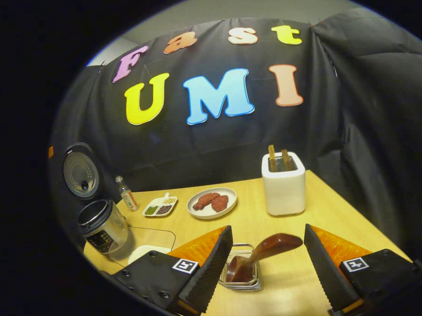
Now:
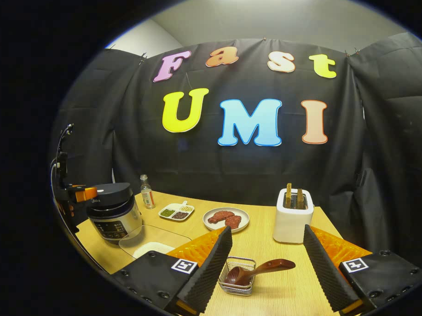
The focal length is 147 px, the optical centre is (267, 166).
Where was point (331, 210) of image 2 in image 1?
[322, 173]
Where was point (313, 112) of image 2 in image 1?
[283, 76]
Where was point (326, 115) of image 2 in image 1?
[298, 77]
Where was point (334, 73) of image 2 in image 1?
[300, 40]
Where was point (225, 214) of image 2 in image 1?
[210, 197]
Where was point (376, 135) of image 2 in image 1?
[353, 92]
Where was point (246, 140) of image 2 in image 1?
[217, 113]
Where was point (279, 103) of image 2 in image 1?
[245, 71]
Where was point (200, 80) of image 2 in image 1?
[159, 68]
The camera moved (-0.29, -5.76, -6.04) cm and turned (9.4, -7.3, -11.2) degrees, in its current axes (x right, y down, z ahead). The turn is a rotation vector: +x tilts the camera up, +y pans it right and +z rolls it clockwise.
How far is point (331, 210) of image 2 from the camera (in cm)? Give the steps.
Match in image 1: (322, 173)
Lens distortion: too large to triangulate
Depth ≈ 85.4 cm
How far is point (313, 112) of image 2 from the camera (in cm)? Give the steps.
Match in image 1: (283, 76)
Lens distortion: too large to triangulate
Depth ≈ 80.1 cm
